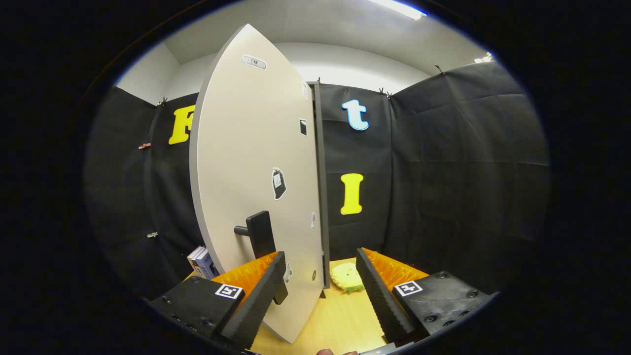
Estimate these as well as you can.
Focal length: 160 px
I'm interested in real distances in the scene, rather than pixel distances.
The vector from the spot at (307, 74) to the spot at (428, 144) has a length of 109.8 centimetres.
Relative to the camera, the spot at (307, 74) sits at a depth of 100.7 centimetres.
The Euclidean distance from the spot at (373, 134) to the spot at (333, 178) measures 50.7 centimetres.
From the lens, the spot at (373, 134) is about 112.9 centimetres away.
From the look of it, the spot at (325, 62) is 104.7 centimetres from the camera.
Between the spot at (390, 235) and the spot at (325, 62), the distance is 183.7 centimetres.
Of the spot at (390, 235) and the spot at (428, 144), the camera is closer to the spot at (428, 144).
